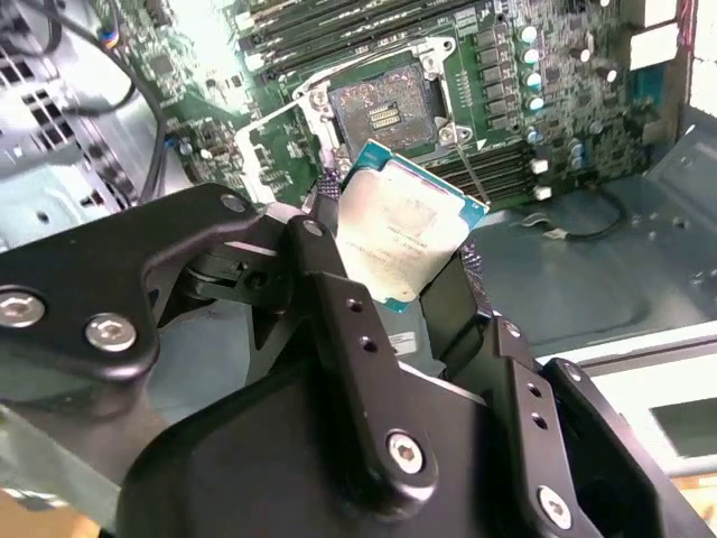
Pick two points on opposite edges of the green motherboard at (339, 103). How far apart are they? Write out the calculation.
Physical size ≈ 31.0 cm
Opposite edges: (161, 103), (655, 103)
Apparent size = 655 − 161 = 494 px
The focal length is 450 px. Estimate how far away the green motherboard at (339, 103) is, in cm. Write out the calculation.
Depth = focal length × physical size / apparent size = 450 × 31.0 / 494 = 28.2 cm
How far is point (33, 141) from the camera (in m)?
0.268
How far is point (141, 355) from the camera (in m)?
0.061
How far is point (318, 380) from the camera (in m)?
0.074
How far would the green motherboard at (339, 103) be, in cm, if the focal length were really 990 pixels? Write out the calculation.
Depth = focal length × physical size / apparent size = 990 × 31.0 / 494 = 62.1 cm
